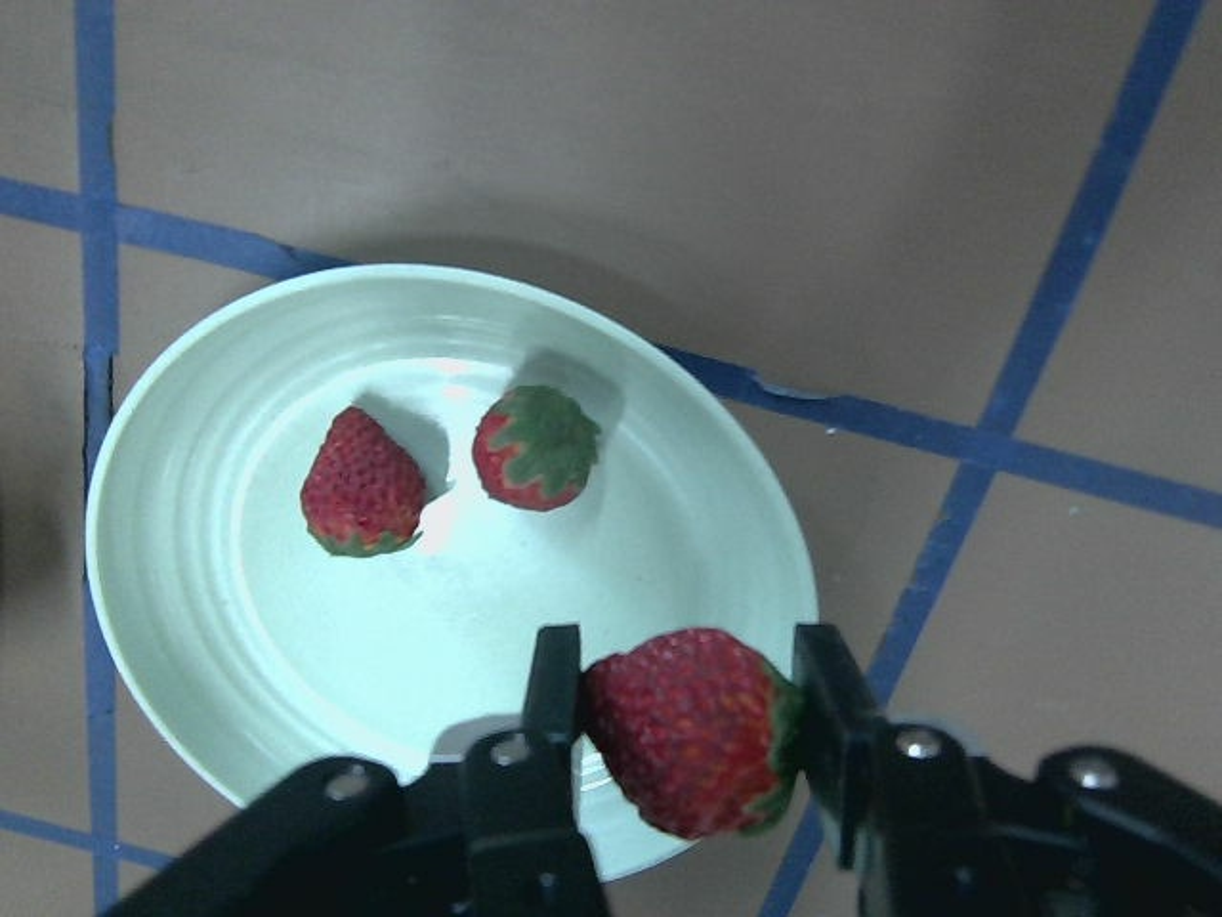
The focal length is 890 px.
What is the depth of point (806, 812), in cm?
29.0
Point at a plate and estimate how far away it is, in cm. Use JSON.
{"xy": [270, 654], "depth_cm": 27.2}
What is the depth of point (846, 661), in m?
0.137
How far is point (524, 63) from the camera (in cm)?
20.6
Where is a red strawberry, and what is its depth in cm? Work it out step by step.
Position in the image: (363, 491)
Edge pixels: (319, 453), (410, 544)
Apparent span = √((410 − 319)² + (544 − 453)²) = 129 px
Physical span ≈ 3.3 cm
Depth = focal length × physical span / apparent span = 890 × 3.3 / 129 = 22.8 cm
